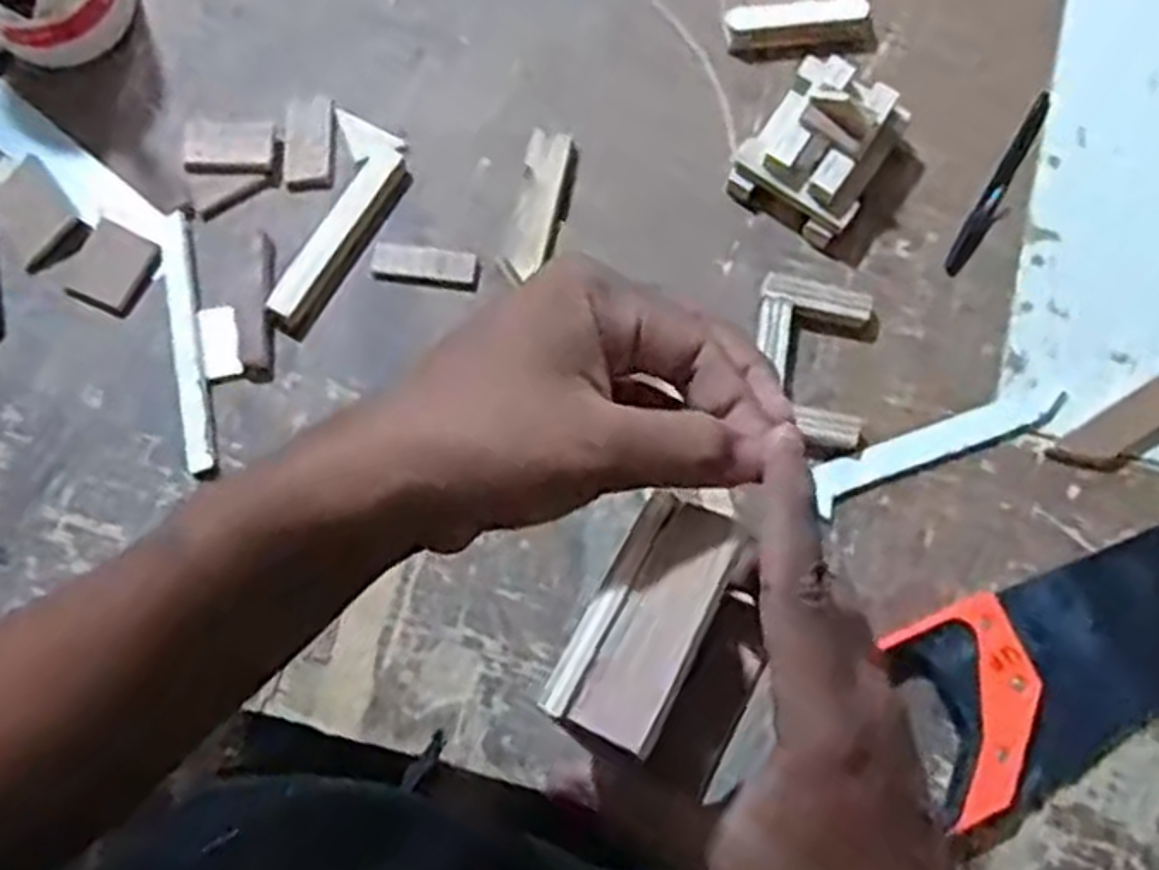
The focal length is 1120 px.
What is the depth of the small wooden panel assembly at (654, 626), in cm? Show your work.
Endpoints: (700, 505), (591, 738)
True size ≈ 7.5 cm
Size in the image = √((700 − 591)² + (738 − 505)²) = 257 px
Depth = focal length × true size / size in the image = 1120 × 7.5 / 257 = 32.7 cm
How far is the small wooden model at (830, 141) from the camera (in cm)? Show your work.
Endpoints: (844, 58), (752, 210)
True size ≈ 11.5 cm
Size in the image = √((844 − 752)² + (210 − 58)²) = 178 px
Depth = focal length × true size / size in the image = 1120 × 11.5 / 178 = 72.4 cm
